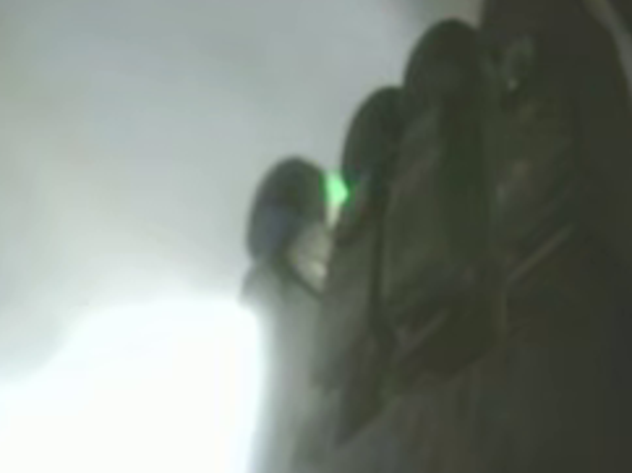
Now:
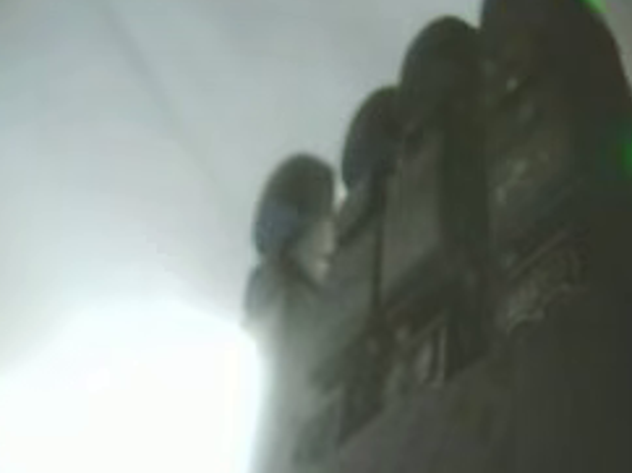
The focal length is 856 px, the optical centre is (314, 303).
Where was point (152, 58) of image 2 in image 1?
[54, 94]
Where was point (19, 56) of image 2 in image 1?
out of view
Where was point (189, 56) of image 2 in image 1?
[87, 88]
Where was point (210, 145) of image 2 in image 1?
[118, 171]
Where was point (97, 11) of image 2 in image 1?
out of view
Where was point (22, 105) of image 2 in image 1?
out of view
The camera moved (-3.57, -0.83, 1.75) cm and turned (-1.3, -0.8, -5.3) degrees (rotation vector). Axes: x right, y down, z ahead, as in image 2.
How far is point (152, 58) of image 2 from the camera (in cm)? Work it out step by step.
Same point in image 1: (54, 94)
Lens distortion: small
Without the rotation = (54, 94) rotated by (1.3, 0.8, 5.3) degrees = (87, 52)
Disparity in x = 87 - 152 = -65 px
Pixels from centre = 87 - 314 = -227 px
Depth = (focal length * move right - pixels from centre * move ahead) / disparity = (856 * (-3.57) - (-227) * 1.75) / (-65) = (-3055.92 - (-397.25)) / (-65) = -2658.67 / (-65) = 40.9 cm
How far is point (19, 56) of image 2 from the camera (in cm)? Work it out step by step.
Same point in image 1: out of view, so can't triangulate
Depth by eye: about 43.8 cm
